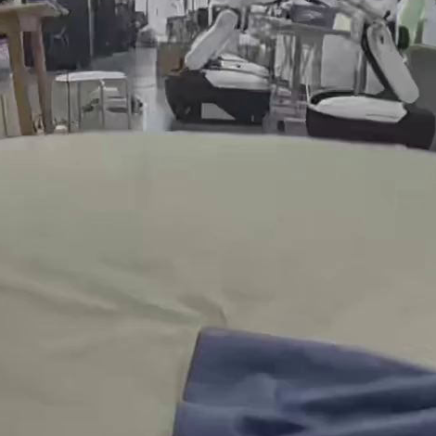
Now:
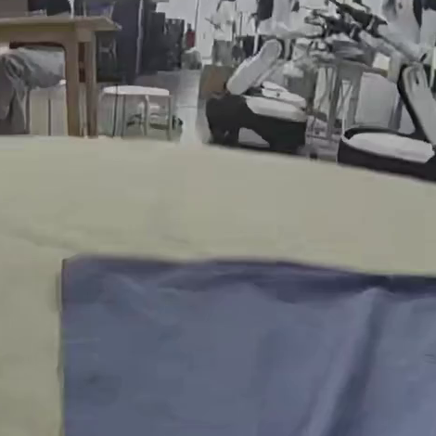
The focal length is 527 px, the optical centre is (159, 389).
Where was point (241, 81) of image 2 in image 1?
[198, 55]
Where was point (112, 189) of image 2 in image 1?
[60, 202]
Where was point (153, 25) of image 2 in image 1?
[104, 7]
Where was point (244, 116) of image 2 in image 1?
[205, 91]
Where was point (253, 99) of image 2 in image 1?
[213, 73]
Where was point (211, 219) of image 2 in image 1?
[180, 230]
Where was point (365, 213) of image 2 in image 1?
[358, 200]
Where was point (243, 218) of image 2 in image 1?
[218, 224]
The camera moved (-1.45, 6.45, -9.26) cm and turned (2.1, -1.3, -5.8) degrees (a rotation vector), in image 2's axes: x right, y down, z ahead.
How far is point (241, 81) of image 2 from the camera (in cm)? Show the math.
Same point in image 1: (198, 55)
Lens distortion: too large to triangulate
Depth by eye ~ 320.5 cm
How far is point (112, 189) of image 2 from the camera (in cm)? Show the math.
Same point in image 1: (60, 202)
Lens distortion: too large to triangulate
Depth by eye ~ 64.2 cm
